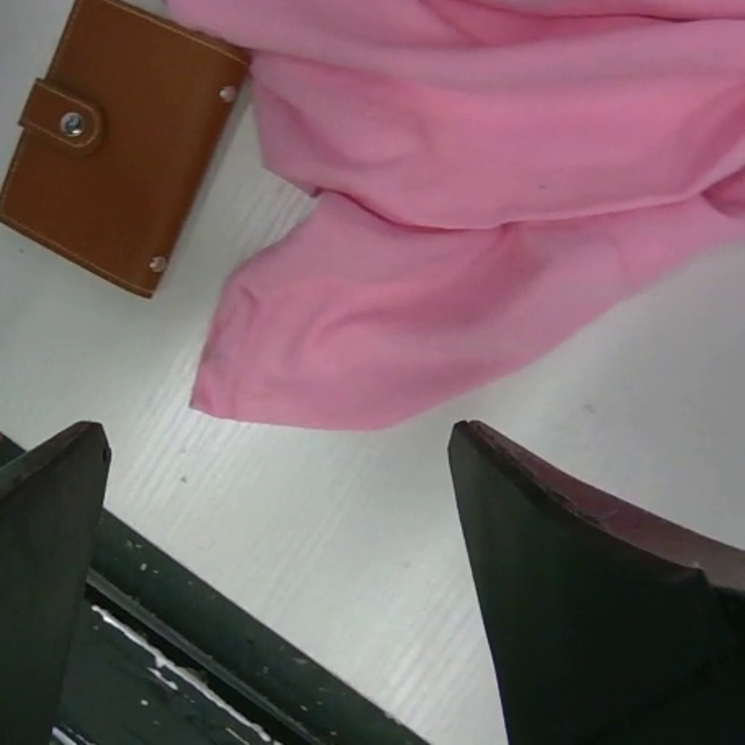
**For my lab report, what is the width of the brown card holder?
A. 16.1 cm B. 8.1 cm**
B. 8.1 cm

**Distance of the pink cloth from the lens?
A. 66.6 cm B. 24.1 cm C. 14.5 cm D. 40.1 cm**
B. 24.1 cm

